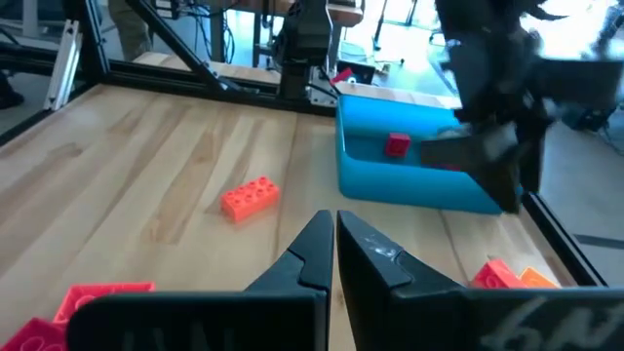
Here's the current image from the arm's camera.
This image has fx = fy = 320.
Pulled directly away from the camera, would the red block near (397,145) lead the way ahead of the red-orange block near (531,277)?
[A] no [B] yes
[B] yes
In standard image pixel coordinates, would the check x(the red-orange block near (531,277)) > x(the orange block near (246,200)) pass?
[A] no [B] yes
[B] yes
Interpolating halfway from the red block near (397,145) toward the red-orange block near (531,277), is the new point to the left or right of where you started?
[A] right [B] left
[A] right
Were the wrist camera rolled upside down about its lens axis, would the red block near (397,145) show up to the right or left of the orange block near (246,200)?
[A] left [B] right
[A] left
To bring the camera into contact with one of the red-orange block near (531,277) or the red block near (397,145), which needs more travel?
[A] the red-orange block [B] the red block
[B] the red block
